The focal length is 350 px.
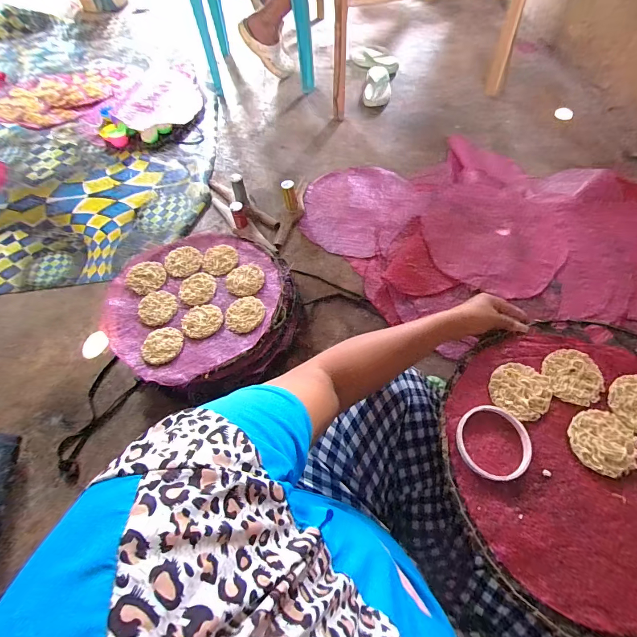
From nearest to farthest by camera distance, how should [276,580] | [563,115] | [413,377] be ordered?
[276,580]
[413,377]
[563,115]

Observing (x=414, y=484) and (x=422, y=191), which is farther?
(x=422, y=191)

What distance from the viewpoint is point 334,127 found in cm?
121.7

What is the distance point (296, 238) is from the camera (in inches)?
37.95

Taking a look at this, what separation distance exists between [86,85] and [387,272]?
1.547 meters

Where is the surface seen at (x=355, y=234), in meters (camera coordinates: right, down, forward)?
(0.100, -0.226, 0.945)

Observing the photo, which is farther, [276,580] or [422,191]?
[422,191]

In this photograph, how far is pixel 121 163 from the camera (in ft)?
3.878

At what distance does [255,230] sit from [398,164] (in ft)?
1.678

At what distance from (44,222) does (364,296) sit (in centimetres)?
99.1

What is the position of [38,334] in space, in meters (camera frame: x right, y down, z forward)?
(-0.671, 0.039, 0.835)

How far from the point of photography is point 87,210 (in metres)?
1.084

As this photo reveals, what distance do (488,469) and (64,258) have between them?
113.7 centimetres

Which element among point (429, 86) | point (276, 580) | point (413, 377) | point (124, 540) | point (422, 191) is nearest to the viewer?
point (124, 540)

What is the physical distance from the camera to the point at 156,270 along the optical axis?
753 mm

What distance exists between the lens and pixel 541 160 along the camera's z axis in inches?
40.46

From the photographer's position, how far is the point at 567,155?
3.346ft

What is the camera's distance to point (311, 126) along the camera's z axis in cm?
122.9

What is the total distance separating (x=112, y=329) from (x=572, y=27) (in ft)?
5.680

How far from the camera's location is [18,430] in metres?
0.726

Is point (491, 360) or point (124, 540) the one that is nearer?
point (124, 540)

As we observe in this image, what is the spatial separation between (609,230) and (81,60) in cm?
221.9

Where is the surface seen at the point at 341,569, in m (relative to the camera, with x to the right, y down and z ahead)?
(0.017, 0.185, 0.258)
